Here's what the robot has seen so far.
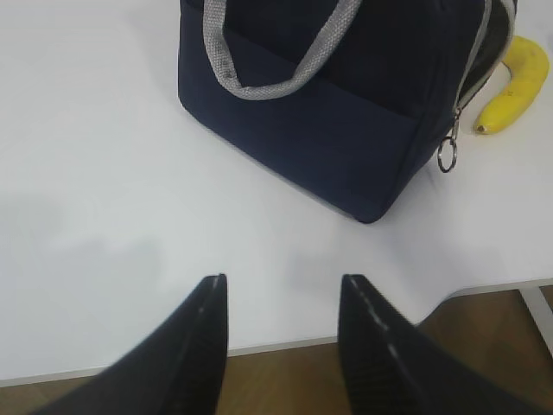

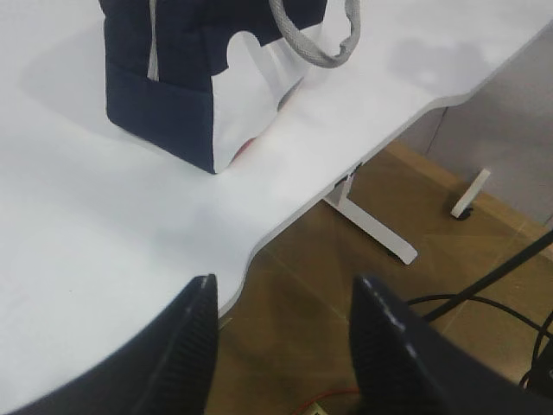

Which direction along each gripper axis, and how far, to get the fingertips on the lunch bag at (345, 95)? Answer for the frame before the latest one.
1.6 in right, 1.3 in up, 6.9 in forward.
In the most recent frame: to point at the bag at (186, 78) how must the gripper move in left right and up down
3.2 in left, 1.3 in up.
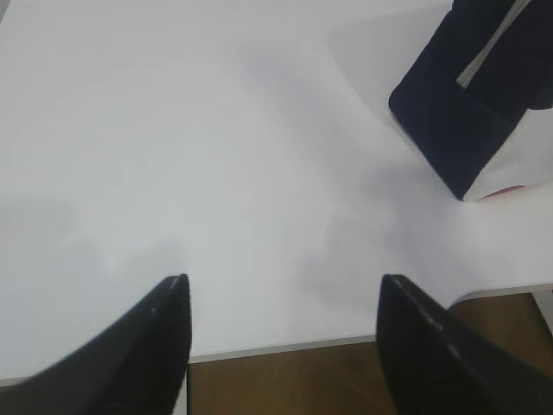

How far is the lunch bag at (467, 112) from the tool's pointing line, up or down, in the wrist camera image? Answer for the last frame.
0.2 in up.
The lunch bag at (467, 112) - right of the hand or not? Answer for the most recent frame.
Yes.
